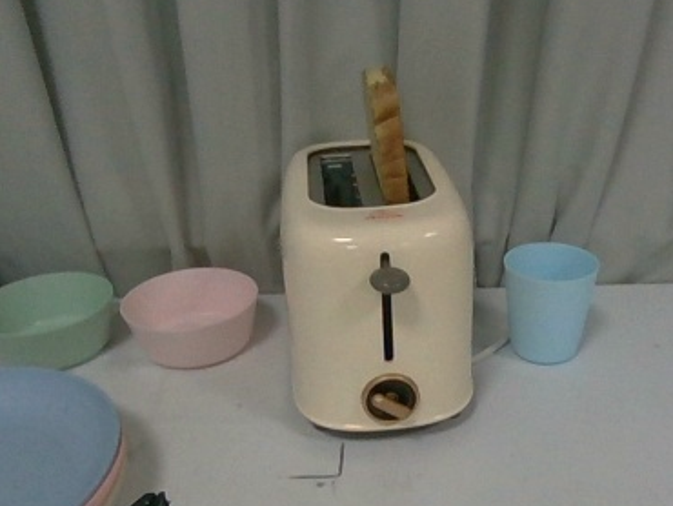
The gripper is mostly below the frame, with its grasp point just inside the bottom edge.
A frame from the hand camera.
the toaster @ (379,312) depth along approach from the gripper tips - 34 centimetres.
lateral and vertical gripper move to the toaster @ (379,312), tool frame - 1 centimetre left; 15 centimetres down.
